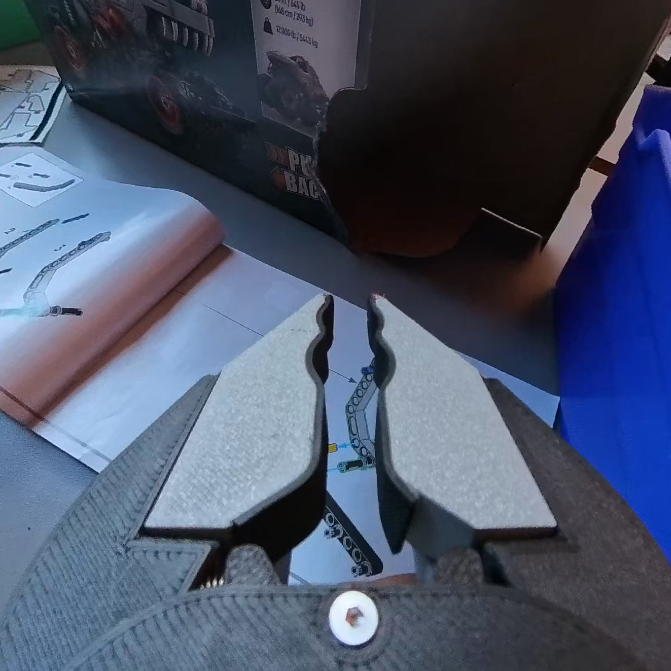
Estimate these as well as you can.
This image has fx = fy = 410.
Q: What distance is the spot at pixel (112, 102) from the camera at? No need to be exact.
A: 11 in
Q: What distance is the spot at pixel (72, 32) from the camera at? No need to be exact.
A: 10 in
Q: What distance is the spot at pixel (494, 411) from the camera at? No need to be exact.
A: 3 in
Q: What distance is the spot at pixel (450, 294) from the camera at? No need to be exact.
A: 9 in
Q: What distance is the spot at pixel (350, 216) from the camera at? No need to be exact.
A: 10 in
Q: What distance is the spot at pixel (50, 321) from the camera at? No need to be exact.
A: 7 in
